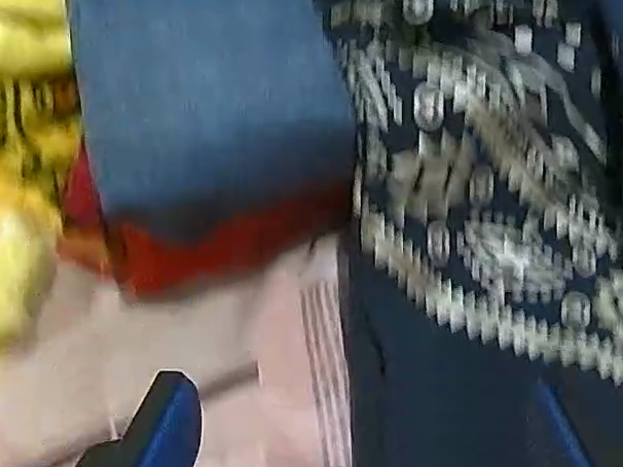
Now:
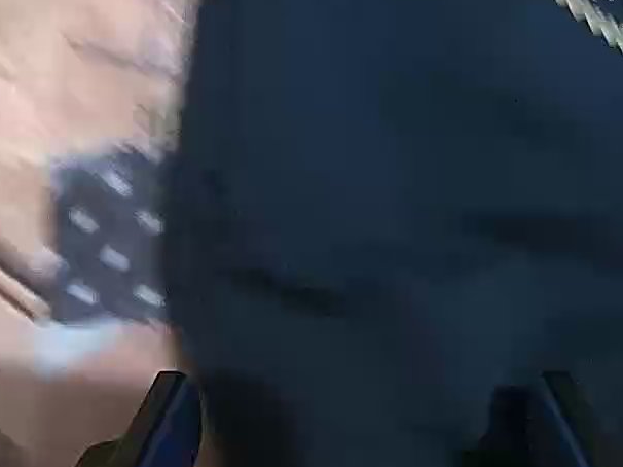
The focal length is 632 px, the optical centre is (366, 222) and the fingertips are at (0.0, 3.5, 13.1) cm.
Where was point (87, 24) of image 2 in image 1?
[281, 445]
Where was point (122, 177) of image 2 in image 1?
out of view
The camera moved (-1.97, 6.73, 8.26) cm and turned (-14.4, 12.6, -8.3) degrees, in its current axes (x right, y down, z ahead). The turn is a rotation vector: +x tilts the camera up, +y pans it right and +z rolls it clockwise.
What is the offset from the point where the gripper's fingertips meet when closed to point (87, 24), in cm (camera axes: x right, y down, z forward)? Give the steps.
In image 1: (281, 445)
Lens distortion: too large to triangulate
Depth by eye ≈ 14.3 cm
Right of the camera ≈ -7.0 cm
Down from the camera ≈ -5.0 cm
Offset = (right, down, depth) − fingertips = (-7.0, -5.0, 14.3) − (0.0, 3.5, 13.1) = (-7.0, -8.5, 1.2) cm
Between the fingers? no
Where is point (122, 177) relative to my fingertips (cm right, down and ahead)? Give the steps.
In image 1: out of view, so can't triangulate
Depth by eye ≈ 14.3 cm
Right of the camera ≈ -5.8 cm
Down from the camera ≈ -1.1 cm
Offset = (right, down, depth) − fingertips = (-5.8, -1.1, 14.3) − (0.0, 3.5, 13.1) = (-5.8, -4.6, 1.2) cm
Between the fingers? no
